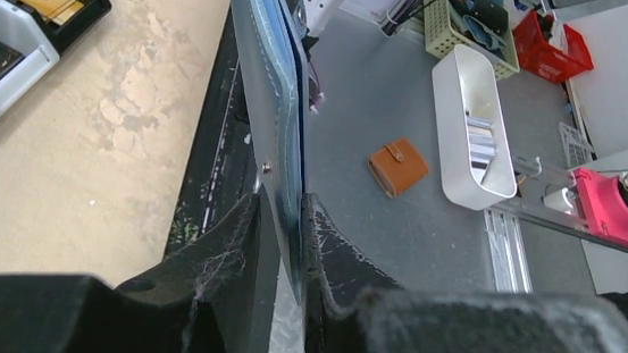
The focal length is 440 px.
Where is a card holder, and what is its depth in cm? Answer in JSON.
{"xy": [398, 166], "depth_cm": 74.8}
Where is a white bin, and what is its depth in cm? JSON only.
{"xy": [463, 77], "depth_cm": 91.2}
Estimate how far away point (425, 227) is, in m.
0.73
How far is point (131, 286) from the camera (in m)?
0.07
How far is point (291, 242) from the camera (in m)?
0.13
